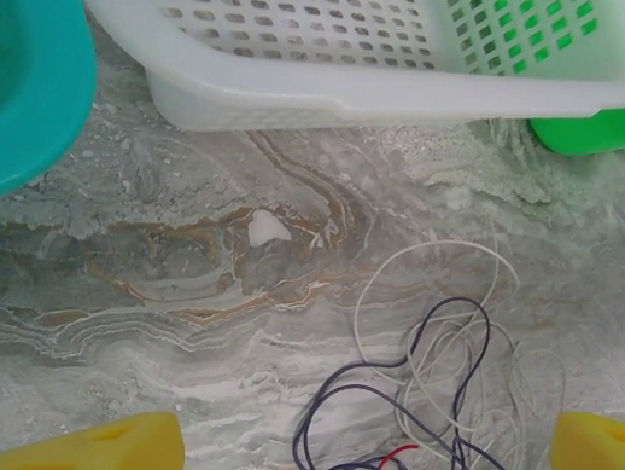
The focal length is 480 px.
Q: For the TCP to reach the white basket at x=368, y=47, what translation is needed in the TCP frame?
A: About 0.1 cm to the right, 6.5 cm up and 24.4 cm forward.
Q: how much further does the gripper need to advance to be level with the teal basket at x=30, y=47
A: Something like 3.8 cm.
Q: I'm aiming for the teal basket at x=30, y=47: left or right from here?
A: Looks like left.
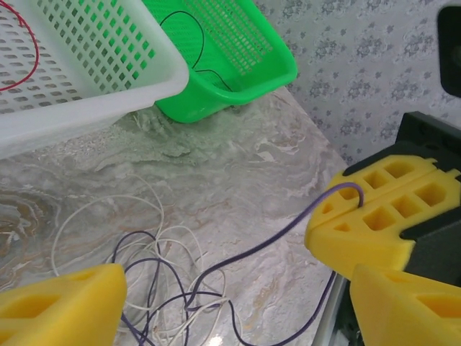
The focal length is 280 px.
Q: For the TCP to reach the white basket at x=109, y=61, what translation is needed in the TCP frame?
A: About 12.9 cm to the left, 5.1 cm up and 23.4 cm forward.
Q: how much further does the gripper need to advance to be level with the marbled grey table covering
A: Something like 27.7 cm.
